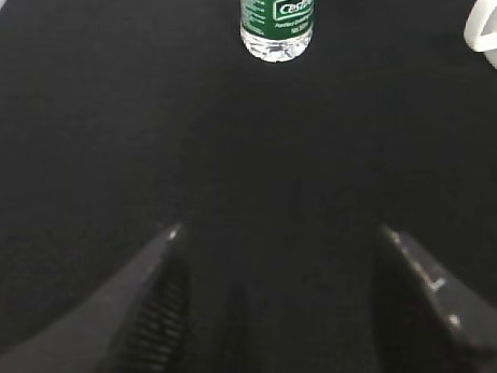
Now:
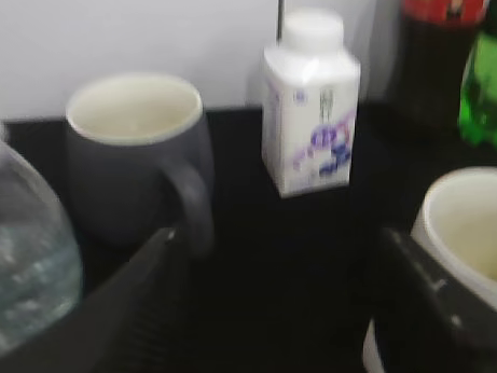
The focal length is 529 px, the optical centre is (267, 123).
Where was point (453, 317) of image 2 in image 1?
on the gripper
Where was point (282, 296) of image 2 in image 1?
[414, 13]
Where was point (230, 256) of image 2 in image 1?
out of view
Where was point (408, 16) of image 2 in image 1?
out of view
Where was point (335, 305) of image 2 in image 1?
[448, 21]
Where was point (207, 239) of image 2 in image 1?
out of view
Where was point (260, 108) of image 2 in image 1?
out of view
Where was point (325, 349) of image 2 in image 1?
[437, 38]
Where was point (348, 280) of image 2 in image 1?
[459, 11]
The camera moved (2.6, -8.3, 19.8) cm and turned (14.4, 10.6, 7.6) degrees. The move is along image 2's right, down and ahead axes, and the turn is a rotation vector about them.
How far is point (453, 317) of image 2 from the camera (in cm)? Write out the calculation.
In image 1: it moves with the camera, so can't triangulate
Estimated depth ~ 7.5 cm
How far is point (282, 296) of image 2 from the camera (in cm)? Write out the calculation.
In image 1: (414, 13)
Lens distortion: small
With the camera's turn undone = (414, 13) rotated by (-14.4, -10.6, -7.6) degrees = (304, 138)
Shift in y = 138 - 296 = -158 px
Pixels from centre = 138 - 123 = 15 px
Depth = (focal length * move down - pixels from centre * move ahead) / shift = (529 * (-8.3) - 15 * 19.8) / (-158) = (-4390.7 - 297) / (-158) = -4687.7 / (-158) = 29.7 cm
